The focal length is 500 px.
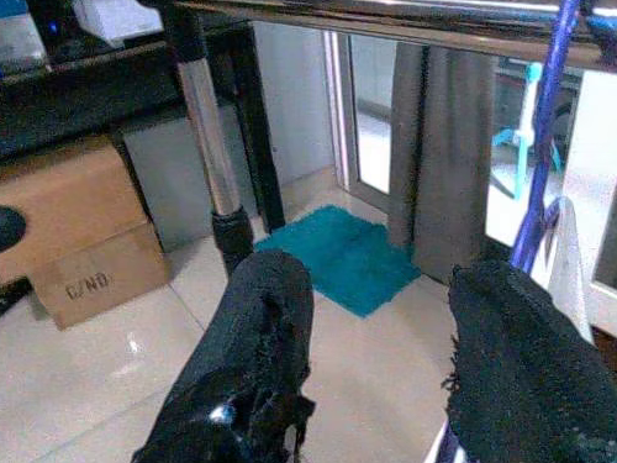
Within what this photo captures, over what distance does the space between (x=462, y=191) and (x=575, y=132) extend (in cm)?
46.6

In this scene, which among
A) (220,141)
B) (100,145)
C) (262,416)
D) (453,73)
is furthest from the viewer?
(100,145)

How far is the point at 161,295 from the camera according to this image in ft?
4.346

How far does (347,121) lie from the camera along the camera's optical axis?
1.519m

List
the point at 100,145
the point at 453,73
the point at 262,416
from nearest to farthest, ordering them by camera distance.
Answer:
the point at 262,416
the point at 453,73
the point at 100,145

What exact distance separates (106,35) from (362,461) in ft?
3.288

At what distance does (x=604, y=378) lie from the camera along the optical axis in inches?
2.47

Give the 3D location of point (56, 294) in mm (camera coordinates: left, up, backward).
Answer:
(605, -151, -1228)

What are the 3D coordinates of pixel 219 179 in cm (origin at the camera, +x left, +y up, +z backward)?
(6.9, 4.1, -39.1)

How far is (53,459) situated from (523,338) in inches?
44.01

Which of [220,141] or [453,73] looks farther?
[453,73]

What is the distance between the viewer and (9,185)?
42.87 inches

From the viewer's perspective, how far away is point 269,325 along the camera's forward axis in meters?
0.074

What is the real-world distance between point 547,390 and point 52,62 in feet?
4.065

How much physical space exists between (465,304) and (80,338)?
51.53 inches

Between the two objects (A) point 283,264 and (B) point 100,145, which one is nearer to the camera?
(A) point 283,264

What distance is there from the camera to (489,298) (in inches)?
3.25

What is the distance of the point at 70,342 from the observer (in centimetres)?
123.0

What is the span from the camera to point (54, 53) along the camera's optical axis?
43.61 inches

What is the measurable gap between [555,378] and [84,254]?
1288 mm

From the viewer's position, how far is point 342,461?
890 millimetres

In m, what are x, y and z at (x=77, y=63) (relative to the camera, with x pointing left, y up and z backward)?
(0.500, 0.364, -1.099)

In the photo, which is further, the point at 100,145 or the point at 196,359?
the point at 100,145
